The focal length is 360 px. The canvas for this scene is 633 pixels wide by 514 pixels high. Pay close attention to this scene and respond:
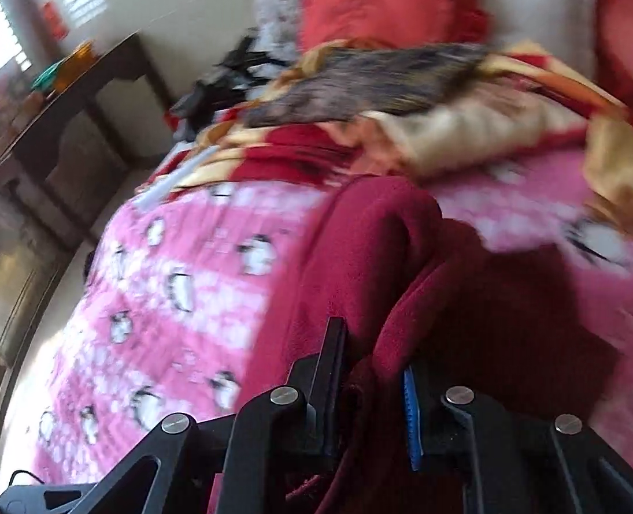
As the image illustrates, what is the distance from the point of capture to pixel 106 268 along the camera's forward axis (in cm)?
50.9

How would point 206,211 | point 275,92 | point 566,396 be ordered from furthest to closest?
point 275,92
point 206,211
point 566,396

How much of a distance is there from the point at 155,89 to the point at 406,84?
169.6 centimetres

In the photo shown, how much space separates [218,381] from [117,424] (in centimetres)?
15.9

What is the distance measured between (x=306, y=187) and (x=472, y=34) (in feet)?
1.232

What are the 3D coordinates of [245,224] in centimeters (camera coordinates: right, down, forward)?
(-7.2, -3.2, 35.5)

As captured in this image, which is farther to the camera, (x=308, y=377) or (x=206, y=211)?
(x=206, y=211)

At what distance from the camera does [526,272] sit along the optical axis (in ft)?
0.654

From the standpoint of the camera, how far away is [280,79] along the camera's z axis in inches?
21.85

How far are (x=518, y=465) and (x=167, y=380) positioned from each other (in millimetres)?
362

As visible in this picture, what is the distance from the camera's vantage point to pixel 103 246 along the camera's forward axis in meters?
0.529

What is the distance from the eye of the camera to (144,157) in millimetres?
2205

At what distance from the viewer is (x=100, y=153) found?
81.30 inches

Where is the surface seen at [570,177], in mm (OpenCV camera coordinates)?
(211, -66, 238)

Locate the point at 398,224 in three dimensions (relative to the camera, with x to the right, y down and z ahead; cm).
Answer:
(2.8, -1.1, 12.1)

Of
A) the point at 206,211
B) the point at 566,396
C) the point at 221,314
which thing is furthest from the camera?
the point at 206,211

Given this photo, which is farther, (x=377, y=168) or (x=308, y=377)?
(x=377, y=168)

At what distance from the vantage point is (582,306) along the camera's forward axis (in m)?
0.181

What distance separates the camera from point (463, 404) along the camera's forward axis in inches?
2.82

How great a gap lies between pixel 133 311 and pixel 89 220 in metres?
2.091

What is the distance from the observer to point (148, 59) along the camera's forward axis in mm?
1453

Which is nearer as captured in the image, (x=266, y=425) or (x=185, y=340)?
(x=266, y=425)

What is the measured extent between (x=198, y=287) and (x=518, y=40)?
1.914 ft
